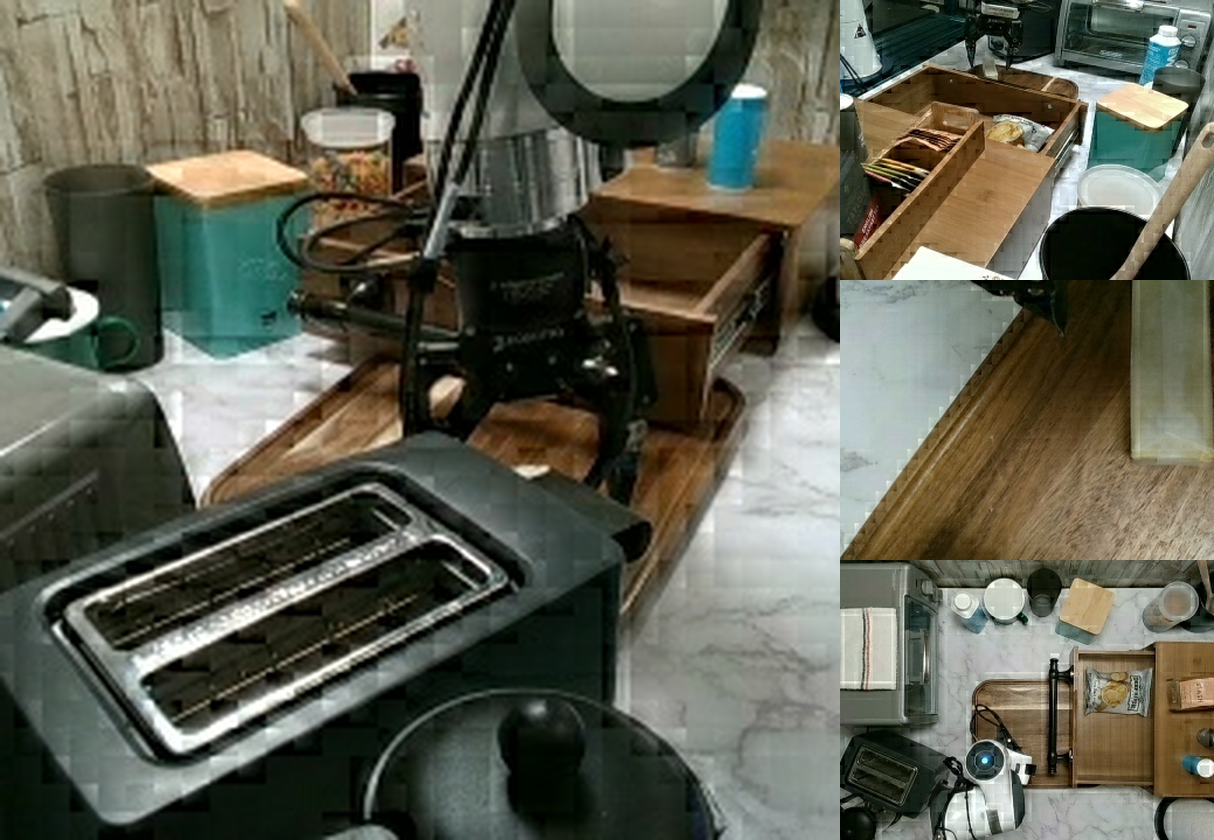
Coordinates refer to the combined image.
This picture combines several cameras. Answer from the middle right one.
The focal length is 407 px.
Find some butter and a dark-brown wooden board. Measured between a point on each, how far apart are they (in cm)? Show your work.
Butter: at (1171, 371), depth ~ 16.3 cm
Dark-brown wooden board: at (1066, 510), depth ~ 19.0 cm
Gap across the image ~ 7.5 cm
Depth gap = 19.0 - 16.3 = 2.7 cm
Straight-line distance = sqrt(gap across the image**2 + depth gap**2) = sqrt(7.5**2 + 2.7**2) = 8.0 cm
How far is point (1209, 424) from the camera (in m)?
0.157
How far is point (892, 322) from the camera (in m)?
0.232
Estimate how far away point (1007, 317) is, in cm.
22.1
